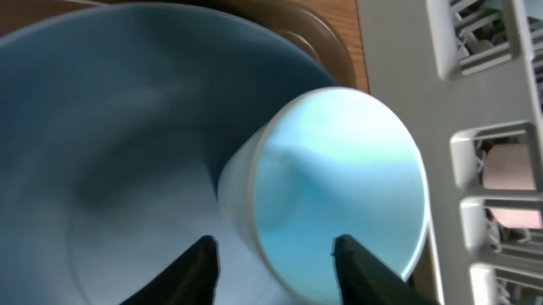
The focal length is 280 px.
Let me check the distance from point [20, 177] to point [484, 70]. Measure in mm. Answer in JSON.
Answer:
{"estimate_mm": 234}
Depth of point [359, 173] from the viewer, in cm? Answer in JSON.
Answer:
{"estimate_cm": 12.9}
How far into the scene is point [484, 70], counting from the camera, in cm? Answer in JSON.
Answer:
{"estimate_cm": 15.4}
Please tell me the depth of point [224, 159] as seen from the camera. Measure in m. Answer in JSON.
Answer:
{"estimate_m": 0.162}
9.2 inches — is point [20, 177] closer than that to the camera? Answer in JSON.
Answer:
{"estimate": true}
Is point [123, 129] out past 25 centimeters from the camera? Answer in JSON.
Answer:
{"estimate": false}
